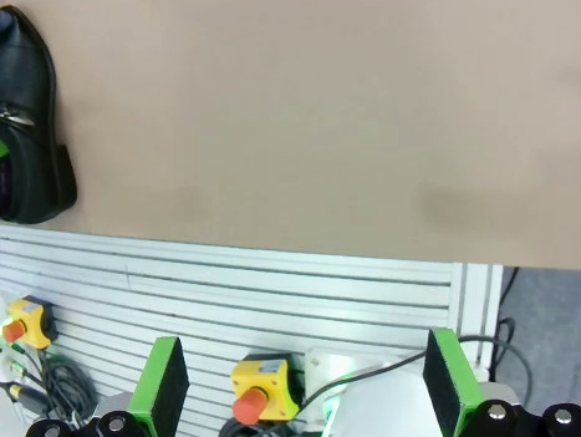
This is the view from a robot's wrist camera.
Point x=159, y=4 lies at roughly 15.6 inches from the camera.
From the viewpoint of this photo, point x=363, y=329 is 22.1 inches away.
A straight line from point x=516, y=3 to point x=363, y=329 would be 16.4 inches long.
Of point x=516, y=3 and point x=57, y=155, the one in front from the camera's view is point x=516, y=3.
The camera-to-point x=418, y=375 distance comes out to 21.1 inches.
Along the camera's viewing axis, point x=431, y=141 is 13.8 inches out.
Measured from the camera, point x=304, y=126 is 15.1 inches away.
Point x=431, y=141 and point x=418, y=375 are 12.8 inches apart.
